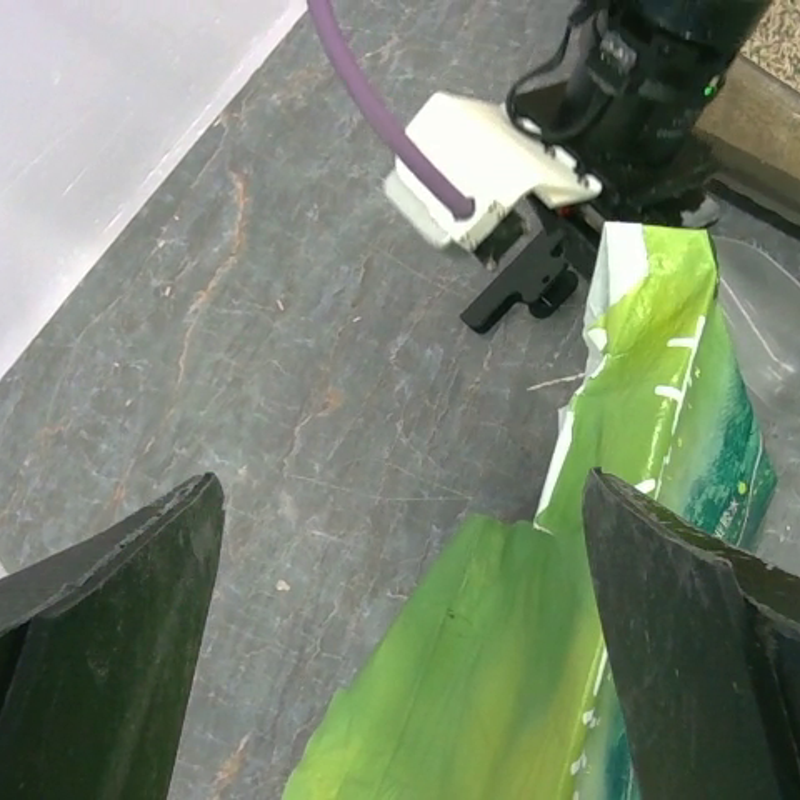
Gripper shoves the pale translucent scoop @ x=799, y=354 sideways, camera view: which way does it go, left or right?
right
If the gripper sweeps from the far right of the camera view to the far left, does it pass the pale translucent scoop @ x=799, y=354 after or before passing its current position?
before
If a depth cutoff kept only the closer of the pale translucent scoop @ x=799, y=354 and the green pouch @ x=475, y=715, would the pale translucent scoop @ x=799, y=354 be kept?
no
